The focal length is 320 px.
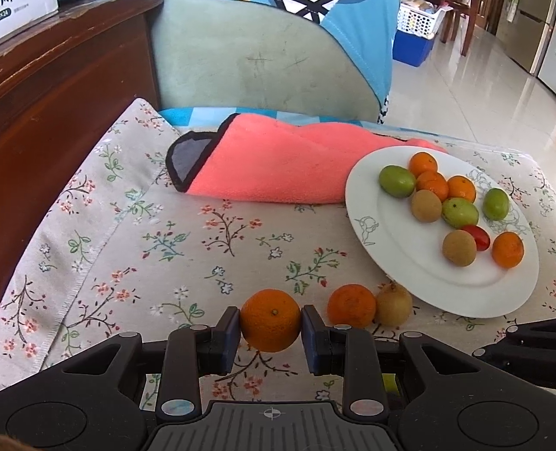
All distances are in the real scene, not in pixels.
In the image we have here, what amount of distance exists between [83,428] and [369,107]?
0.443 metres

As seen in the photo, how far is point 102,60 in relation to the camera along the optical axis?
0.875 ft

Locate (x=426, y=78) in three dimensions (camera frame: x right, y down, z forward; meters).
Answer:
(0.765, -0.759, 1.413)

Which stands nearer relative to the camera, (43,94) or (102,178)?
(43,94)

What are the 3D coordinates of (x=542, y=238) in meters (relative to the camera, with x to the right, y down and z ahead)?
(0.300, 0.012, 0.274)

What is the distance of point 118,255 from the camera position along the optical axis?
243 millimetres

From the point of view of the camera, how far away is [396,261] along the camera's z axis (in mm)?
230

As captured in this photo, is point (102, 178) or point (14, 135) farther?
point (102, 178)

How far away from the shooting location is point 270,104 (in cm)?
42.3

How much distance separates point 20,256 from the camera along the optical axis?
0.200m

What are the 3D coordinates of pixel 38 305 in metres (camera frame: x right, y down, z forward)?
(-0.177, 0.058, 0.186)

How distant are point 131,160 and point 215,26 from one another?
20.4cm

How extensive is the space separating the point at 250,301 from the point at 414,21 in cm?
175.7

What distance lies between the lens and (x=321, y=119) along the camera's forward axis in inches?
16.18

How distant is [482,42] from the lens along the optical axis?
250.4 cm

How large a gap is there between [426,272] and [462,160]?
0.213 meters

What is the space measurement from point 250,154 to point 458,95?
58.77 inches

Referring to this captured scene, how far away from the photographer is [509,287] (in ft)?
0.715

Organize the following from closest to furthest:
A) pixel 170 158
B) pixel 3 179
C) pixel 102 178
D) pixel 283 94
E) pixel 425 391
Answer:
pixel 425 391, pixel 3 179, pixel 102 178, pixel 170 158, pixel 283 94

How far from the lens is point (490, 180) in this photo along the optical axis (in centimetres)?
30.6

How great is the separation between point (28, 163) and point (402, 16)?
5.793ft

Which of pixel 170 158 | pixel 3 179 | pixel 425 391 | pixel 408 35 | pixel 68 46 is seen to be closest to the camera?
pixel 425 391
